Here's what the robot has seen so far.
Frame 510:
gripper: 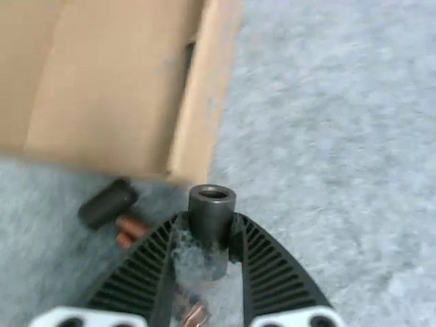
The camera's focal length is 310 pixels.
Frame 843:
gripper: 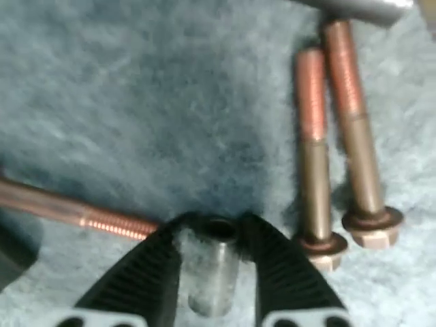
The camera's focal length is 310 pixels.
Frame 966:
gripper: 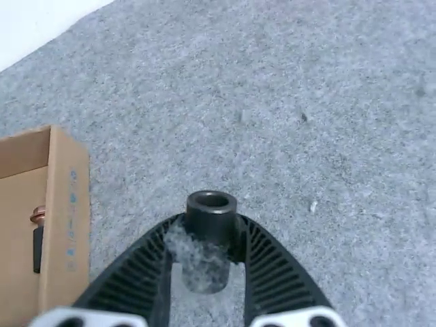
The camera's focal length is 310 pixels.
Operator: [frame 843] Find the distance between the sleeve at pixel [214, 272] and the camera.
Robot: 10.4 centimetres
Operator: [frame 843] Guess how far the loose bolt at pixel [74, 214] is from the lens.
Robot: 10.9 centimetres
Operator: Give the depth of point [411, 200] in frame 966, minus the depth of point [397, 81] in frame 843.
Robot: 12.8 centimetres
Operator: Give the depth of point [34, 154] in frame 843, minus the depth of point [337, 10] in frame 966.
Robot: -22.0 centimetres
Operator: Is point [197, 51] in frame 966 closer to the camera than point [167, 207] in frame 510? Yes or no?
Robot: no
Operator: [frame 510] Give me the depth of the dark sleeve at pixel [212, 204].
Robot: 11.0 centimetres
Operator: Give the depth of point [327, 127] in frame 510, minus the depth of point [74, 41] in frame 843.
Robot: 8.3 centimetres
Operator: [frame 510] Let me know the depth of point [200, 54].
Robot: 15.3 centimetres
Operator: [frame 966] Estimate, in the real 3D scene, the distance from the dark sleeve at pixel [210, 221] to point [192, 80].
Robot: 23.9 centimetres
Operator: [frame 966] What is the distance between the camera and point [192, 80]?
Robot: 31.9 centimetres
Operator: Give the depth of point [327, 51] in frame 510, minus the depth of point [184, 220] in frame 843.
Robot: 8.0 centimetres
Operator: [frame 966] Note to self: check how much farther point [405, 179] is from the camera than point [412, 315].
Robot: 3.9 centimetres
